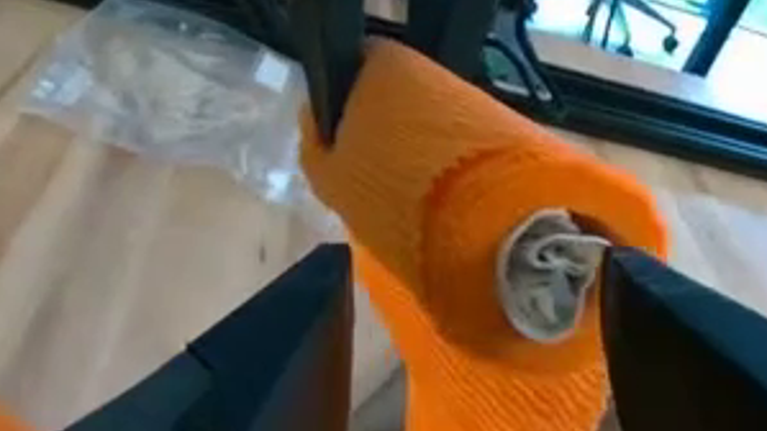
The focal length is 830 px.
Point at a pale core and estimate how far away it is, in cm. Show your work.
Position in the image: (547, 268)
Endpoints: (519, 332), (568, 214)
Span in pixels = √((568 − 519)² + (332 − 214)²) = 128 px
Physical span ≈ 1.8 cm
Distance from the camera = focal length × physical span / span in pixels = 830 × 1.8 / 128 = 11.7 cm
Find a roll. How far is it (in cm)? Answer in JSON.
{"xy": [483, 196], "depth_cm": 11.3}
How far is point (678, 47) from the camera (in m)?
2.937
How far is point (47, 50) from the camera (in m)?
0.519
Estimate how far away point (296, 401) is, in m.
0.073
